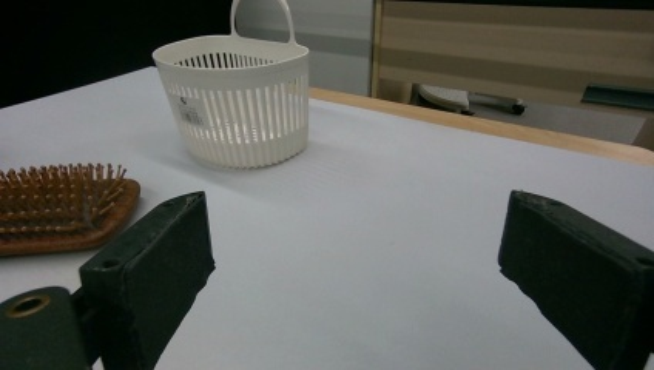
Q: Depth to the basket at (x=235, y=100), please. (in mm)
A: 287 millimetres
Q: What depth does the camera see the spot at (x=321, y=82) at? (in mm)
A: 1633 millimetres
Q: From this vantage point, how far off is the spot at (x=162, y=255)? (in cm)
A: 7.0 centimetres
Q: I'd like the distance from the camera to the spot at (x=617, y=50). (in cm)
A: 106.9 centimetres
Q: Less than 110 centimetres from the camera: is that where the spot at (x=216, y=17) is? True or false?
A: false
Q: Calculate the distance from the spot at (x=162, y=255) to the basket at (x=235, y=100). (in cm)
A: 23.8 centimetres
